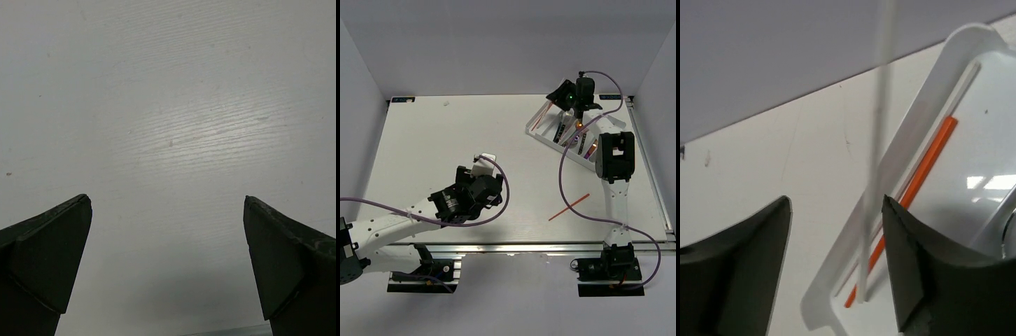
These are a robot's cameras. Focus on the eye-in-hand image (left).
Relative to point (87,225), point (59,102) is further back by 187 mm.
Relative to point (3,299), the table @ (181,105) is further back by 233 mm.
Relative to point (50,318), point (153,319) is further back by 187 mm.
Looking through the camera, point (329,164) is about 277 mm away.
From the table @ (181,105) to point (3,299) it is 263 mm.
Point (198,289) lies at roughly 286 mm from the camera.
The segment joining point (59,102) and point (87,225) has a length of 234 mm.
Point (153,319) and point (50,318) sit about 216 mm from each other.
